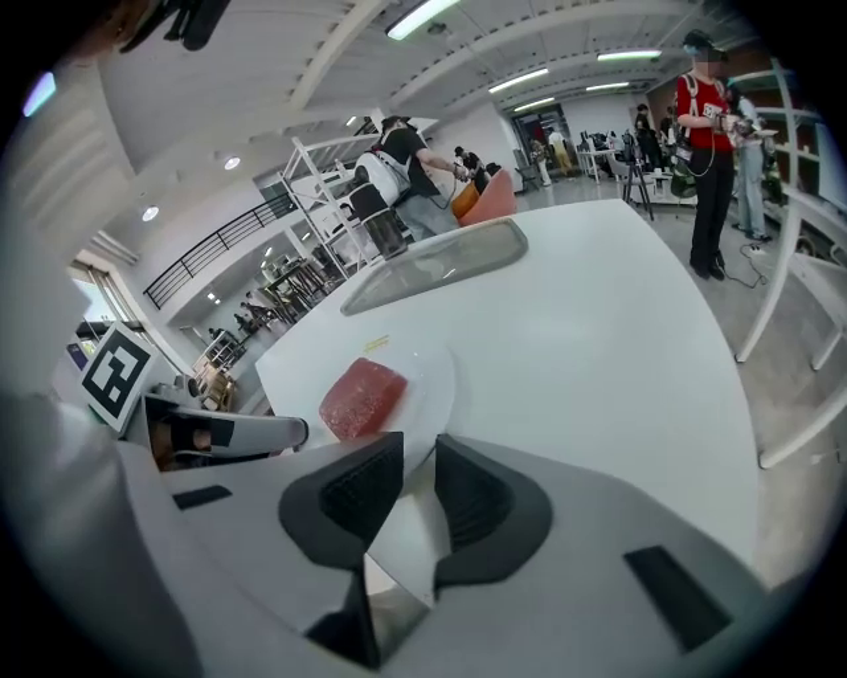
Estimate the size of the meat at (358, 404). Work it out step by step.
True size ≈ 6.4 cm
Edges: (337, 436), (384, 367)
Apparent size = √((384 − 337)² + (436 − 367)²) = 83 px
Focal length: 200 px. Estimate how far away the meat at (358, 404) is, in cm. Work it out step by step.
Distance = focal length × true size ÷ apparent size = 200 × 6.4 ÷ 83 = 15.4 cm
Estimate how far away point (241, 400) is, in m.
1.891
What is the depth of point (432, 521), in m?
0.081
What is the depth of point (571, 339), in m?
0.125
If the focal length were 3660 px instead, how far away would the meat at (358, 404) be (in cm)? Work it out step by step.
Distance = focal length × true size ÷ apparent size = 3660 × 6.4 ÷ 83 = 282.2 cm
